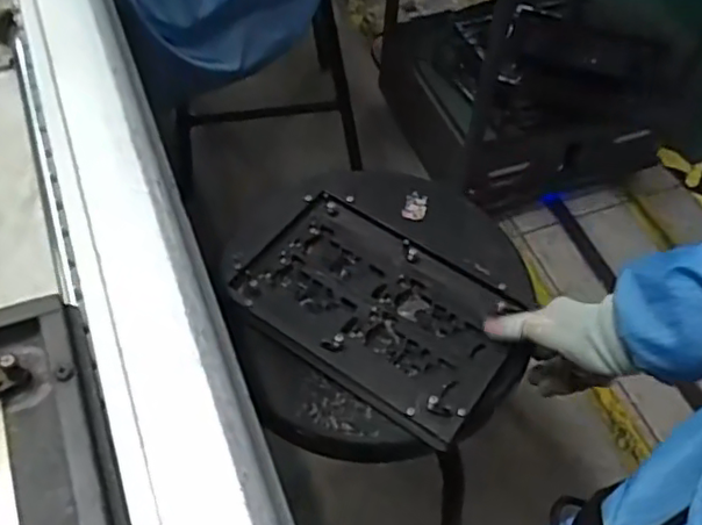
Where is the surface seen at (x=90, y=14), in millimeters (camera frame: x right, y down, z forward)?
(-153, -146, 418)

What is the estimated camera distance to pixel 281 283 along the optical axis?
0.698 metres

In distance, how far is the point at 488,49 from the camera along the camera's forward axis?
4.183ft

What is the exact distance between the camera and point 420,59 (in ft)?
4.420

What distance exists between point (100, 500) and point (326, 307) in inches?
17.39

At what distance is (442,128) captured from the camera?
1.263 metres

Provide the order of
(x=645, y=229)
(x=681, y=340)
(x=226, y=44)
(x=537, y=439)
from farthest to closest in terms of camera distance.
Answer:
(x=645, y=229) → (x=537, y=439) → (x=226, y=44) → (x=681, y=340)

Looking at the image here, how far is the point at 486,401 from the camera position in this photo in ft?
2.100

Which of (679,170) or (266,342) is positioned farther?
(679,170)

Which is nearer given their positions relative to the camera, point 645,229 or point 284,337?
point 284,337

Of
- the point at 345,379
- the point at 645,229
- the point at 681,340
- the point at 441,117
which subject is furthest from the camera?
the point at 645,229

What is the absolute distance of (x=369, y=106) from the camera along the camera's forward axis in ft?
5.242

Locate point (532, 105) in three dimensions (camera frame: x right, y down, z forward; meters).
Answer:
(0.323, -0.279, 1.263)

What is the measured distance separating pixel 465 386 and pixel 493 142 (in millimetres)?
757

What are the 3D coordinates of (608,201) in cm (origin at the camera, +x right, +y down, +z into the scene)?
(53.3, -12.6, 147.5)

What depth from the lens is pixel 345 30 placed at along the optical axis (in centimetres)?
165.6

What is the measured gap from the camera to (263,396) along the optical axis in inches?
24.67

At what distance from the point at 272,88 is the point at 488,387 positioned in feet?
2.720

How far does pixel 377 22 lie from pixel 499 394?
4.397 feet

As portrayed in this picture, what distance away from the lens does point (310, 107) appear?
4.353 feet

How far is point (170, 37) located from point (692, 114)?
109.6cm

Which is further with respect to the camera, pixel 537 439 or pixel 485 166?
pixel 485 166

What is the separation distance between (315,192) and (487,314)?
0.725 feet
